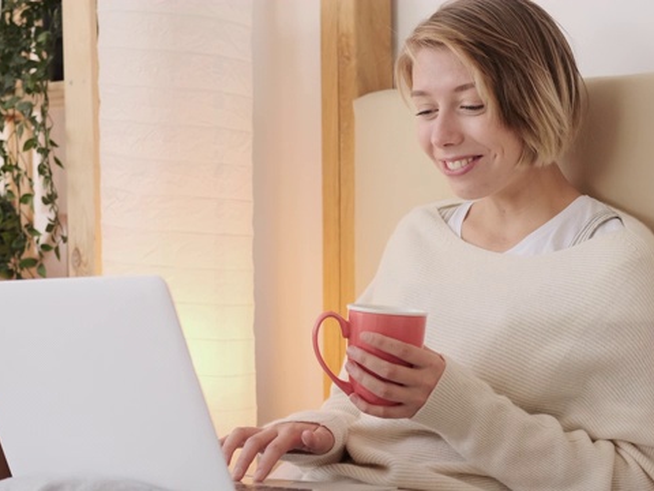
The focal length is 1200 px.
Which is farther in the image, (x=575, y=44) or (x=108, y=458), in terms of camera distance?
(x=575, y=44)

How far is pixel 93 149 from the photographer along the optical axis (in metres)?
2.10

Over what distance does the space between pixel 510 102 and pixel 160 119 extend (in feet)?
2.07

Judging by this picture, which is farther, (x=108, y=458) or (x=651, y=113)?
(x=651, y=113)

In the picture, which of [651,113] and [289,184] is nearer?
[651,113]

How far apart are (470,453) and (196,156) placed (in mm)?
753

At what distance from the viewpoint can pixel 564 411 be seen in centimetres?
149

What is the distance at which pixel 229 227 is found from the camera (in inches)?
76.9

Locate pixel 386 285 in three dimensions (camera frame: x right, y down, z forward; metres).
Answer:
(0.09, 0.06, 1.74)

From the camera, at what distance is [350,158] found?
2087 millimetres

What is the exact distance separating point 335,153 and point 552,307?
0.70 metres

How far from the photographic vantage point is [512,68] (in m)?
1.52

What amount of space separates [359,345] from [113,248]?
0.78 m

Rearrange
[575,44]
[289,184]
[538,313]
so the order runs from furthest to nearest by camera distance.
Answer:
[289,184] → [575,44] → [538,313]

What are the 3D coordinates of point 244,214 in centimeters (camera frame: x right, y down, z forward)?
(-14, -5, 198)

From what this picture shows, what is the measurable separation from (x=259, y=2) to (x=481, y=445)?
3.76ft

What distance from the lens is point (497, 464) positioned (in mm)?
1397

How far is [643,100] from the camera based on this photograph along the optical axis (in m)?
1.58

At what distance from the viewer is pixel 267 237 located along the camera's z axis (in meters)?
2.27

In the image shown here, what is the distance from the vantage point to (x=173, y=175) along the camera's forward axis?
192cm

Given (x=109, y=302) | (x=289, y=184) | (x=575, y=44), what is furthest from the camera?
(x=289, y=184)

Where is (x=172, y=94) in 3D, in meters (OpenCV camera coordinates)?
(-0.25, -0.24, 1.92)

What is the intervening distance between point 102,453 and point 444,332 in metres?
0.52
